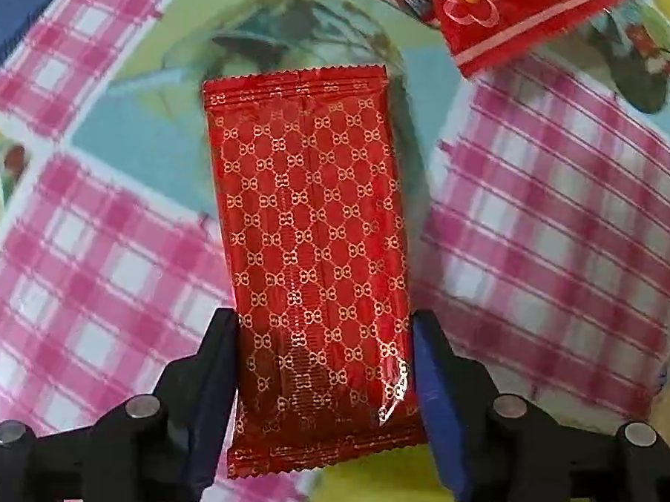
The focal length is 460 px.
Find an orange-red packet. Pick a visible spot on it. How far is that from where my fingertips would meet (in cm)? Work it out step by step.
Where the fingertips would meet: at (319, 322), depth ≈ 13.1 cm
Orange-red packet: at (304, 165), depth ≈ 12.6 cm
Ahead = object depth - fingertip depth = 12.6 - 13.1 = -0.5 cm
Right of the fingertips ≈ -0.4 cm
Down from the fingertips ≈ -4.5 cm
Distance = √(ahead² + right² + down²) = √((-0.5)² + (-0.4)² + (-4.5)²) = 4.5 cm
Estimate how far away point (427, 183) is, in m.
0.15
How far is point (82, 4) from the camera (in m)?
0.15
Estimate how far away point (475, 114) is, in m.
0.16
